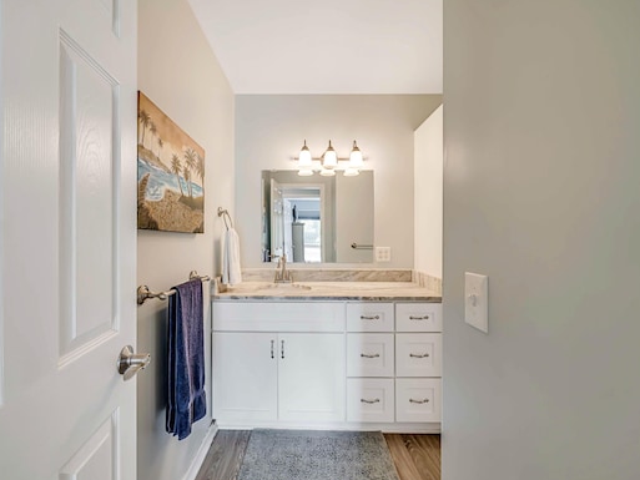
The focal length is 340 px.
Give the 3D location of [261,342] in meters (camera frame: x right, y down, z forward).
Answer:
(-0.39, 0.67, 2.20)

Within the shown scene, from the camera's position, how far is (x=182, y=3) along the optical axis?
5.41ft

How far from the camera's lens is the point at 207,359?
6.96 ft

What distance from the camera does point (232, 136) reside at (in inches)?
109

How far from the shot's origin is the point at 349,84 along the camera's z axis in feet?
8.74

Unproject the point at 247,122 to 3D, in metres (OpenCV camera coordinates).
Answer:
(-0.61, -0.98, 2.82)

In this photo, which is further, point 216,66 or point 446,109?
point 216,66

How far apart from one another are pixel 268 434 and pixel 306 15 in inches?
98.0

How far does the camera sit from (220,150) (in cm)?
239

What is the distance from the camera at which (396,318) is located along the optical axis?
2.21m

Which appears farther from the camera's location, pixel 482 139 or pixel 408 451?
pixel 408 451

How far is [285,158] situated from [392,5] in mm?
1363

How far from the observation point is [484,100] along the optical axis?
73 centimetres

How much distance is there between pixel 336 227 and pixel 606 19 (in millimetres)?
2444

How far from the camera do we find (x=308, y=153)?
2755 mm

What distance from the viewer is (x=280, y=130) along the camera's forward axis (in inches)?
112

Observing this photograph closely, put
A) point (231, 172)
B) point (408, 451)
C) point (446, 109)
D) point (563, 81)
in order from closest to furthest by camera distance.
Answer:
point (563, 81) < point (446, 109) < point (408, 451) < point (231, 172)

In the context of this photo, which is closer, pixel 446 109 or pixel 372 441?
pixel 446 109

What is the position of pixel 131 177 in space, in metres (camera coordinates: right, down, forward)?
(-0.46, -0.15, 0.81)

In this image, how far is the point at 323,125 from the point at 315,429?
229cm

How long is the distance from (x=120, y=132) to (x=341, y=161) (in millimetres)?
2249

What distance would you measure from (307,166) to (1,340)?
251 centimetres

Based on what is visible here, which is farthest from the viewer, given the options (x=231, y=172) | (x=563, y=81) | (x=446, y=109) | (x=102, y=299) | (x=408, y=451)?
(x=231, y=172)
